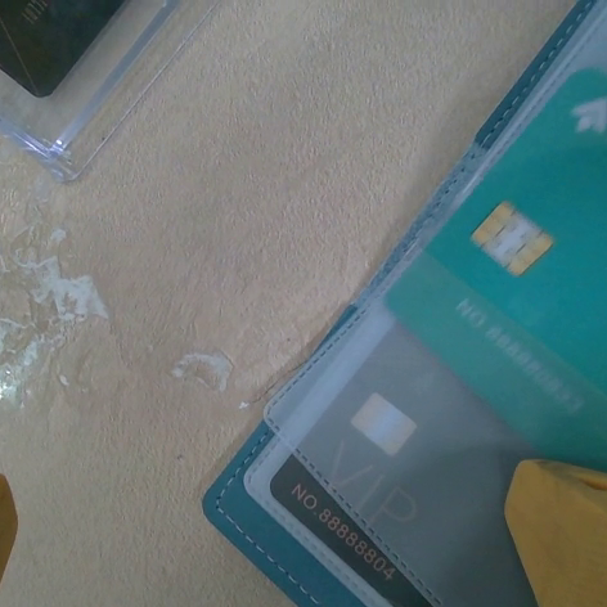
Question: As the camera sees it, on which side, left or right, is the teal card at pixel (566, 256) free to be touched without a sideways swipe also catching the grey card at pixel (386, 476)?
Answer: right

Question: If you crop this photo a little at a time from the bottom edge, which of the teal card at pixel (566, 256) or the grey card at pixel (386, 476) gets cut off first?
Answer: the grey card

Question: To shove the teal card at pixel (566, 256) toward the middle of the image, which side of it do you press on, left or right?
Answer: right

